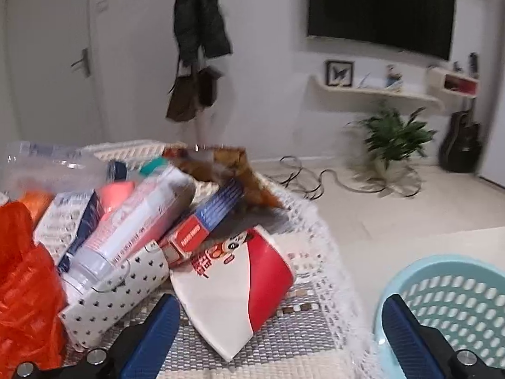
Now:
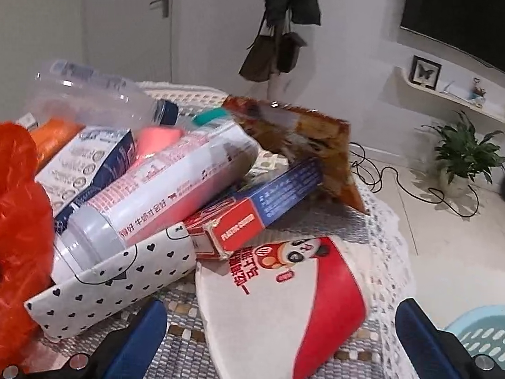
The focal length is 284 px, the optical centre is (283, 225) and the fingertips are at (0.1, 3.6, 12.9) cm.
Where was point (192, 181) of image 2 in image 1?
[153, 217]
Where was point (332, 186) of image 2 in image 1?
[253, 195]
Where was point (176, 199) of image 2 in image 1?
[145, 231]
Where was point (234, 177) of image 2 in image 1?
[182, 207]
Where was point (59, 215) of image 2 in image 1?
[59, 264]
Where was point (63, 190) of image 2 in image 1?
[55, 246]
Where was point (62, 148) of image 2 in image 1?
[43, 215]
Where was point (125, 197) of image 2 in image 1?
[110, 237]
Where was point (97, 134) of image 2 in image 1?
[69, 198]
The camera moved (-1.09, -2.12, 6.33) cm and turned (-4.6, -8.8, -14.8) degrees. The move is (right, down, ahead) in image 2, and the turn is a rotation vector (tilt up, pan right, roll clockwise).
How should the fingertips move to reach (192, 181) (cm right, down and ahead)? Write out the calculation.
Same point in image 1: (153, 217)
Lens distortion: too large to triangulate
Depth by eye ≈ 16.3 cm
Right of the camera ≈ -5.5 cm
Down from the camera ≈ -2.6 cm
From the fingertips = (right, down, depth) − fingertips = (-5.5, -2.6, 16.3) − (0.1, 3.6, 12.9) = (-5.6, -6.2, 3.4) cm
Between the fingers? no
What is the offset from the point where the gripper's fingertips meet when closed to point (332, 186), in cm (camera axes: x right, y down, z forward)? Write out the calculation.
Same point in image 1: (253, 195)
Lens distortion: small
Corrected for the turn = (253, 195) rotated by (4.6, 8.8, 14.8) degrees = (308, 171)
Shift in x = 308 − 332 = -24 px
Pixels from centre = 308 − 283 = 25 px
Depth = (focal length × move right − pixels from centre × move ahead) ÷ shift = (284 × (-1.09) − 25 × 6.33) ÷ (-24) = (-309.56 − 158.25) ÷ (-24) = -467.81 ÷ (-24) = 19.5 cm
Right of the camera = (x − centre x) × depth ÷ focal length = (332 − 283) × 19.5 ÷ 284 = 3.4 cm
Down from the camera = (y − centre y) × depth ÷ focal length = (186 − 225) × 19.5 ÷ 284 = -2.7 cm
From the fingertips = (right, down, depth) − fingertips = (3.4, -2.7, 19.5) − (0.1, 3.6, 12.9) = (3.3, -6.3, 6.6) cm
Between the fingers? no
